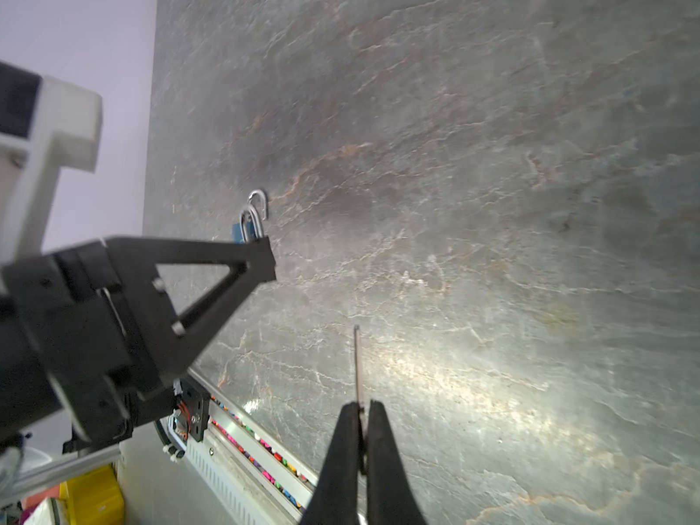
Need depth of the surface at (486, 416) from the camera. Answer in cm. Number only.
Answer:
19.6
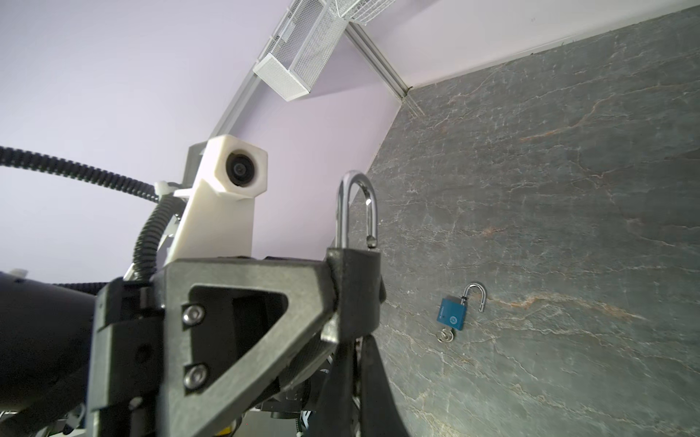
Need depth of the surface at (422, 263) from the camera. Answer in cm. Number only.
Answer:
47.1
